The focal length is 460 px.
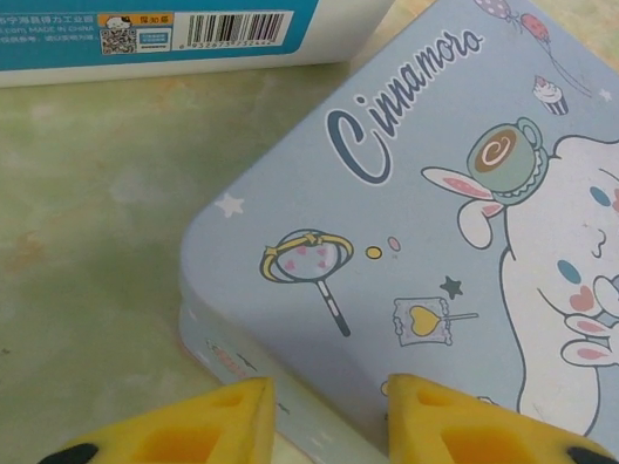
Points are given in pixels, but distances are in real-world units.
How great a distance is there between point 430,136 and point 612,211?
6.6 cm

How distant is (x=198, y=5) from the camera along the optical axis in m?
0.165

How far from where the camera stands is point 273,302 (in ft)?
0.324

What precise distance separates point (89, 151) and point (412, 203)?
12.9cm

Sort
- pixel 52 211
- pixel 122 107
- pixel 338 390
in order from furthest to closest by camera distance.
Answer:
pixel 122 107, pixel 52 211, pixel 338 390

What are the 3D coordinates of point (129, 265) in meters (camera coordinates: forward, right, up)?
(0.166, -0.064, -0.012)

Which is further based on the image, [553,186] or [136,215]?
[136,215]

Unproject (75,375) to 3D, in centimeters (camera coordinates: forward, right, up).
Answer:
(14.7, -7.4, -4.5)

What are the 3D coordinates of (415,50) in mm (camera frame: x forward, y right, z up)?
(146, 34, 58)

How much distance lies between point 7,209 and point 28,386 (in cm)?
6.2

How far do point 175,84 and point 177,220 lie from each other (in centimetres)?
6.7

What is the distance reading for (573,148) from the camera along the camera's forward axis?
150mm

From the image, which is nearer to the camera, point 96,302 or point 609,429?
point 609,429

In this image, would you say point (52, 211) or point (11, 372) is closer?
point (11, 372)

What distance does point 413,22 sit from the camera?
0.498 feet

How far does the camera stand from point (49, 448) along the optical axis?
13.7 cm

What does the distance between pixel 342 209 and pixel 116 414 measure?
98 mm

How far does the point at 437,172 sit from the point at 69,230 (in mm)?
127

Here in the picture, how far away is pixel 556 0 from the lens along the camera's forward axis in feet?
1.119

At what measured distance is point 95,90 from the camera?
19.1 cm

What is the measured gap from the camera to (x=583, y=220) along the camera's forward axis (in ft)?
0.451

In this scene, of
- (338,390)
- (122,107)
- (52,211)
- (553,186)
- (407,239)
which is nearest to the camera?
(338,390)

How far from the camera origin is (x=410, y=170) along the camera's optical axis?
125mm
